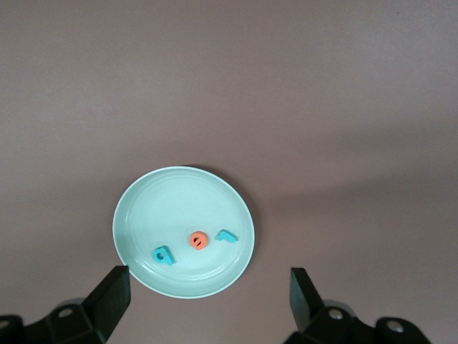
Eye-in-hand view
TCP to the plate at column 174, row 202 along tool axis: 23.0cm
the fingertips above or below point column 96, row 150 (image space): Below
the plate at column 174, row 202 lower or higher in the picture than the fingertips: Higher
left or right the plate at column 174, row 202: Left
